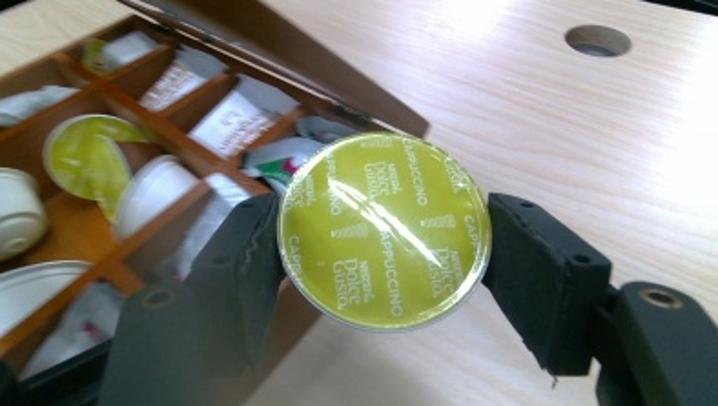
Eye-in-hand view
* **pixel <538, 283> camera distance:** 78 mm
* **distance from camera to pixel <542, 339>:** 77 mm
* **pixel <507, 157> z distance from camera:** 248 mm
